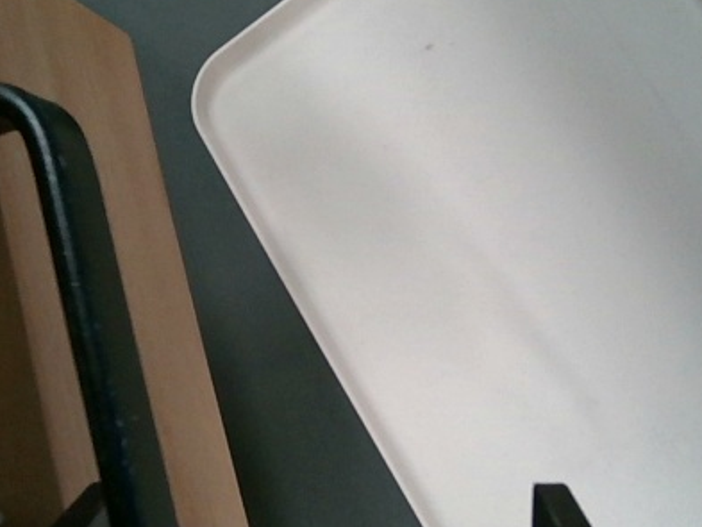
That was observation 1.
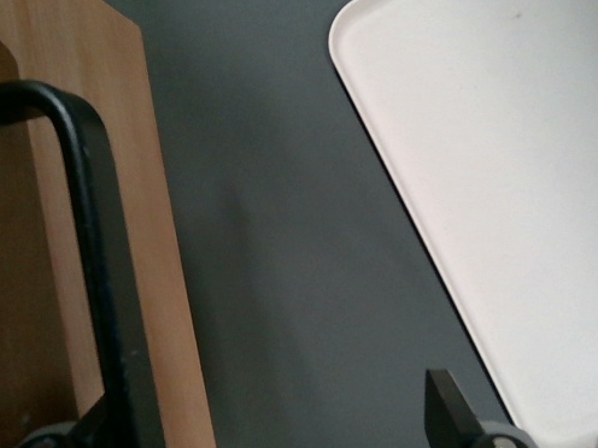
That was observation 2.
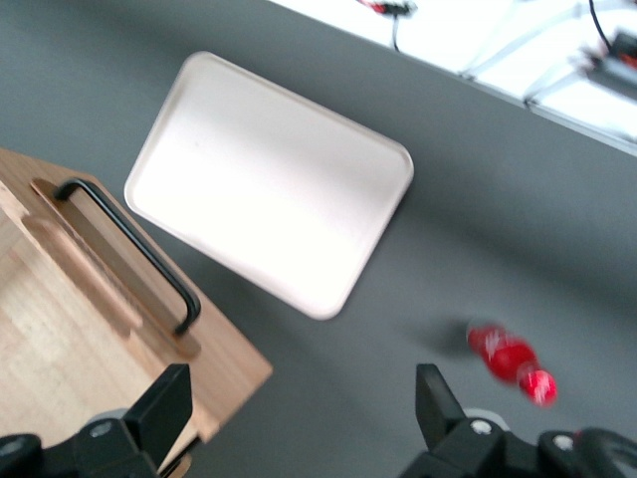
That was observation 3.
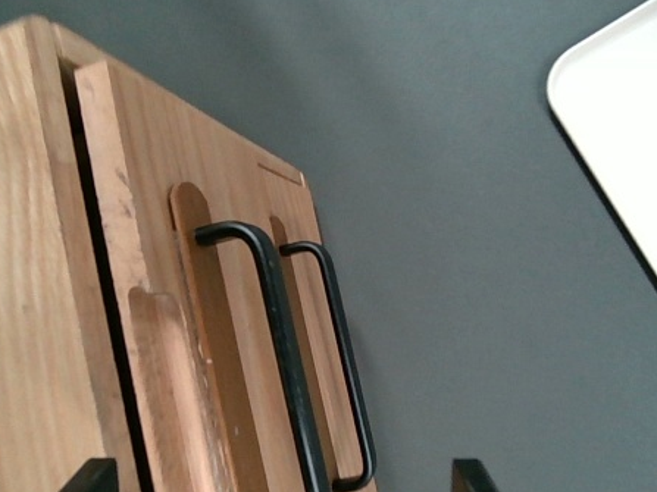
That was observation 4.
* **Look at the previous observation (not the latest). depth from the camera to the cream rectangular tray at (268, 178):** 575 millimetres
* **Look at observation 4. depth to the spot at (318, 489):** 231 millimetres
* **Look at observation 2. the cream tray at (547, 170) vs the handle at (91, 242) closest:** the handle
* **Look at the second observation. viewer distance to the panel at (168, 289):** 213 millimetres
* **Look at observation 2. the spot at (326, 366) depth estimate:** 380 millimetres
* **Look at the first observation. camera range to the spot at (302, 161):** 401 millimetres
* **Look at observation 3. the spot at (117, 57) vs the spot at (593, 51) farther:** the spot at (117, 57)
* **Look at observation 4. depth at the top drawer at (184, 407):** 219 millimetres
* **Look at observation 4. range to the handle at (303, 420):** 238 millimetres
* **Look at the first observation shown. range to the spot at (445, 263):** 376 millimetres
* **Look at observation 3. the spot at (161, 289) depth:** 332 millimetres
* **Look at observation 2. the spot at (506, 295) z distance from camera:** 349 millimetres
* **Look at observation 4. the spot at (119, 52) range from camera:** 580 millimetres
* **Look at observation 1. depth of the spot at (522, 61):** 370 millimetres
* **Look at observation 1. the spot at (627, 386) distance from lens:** 348 millimetres
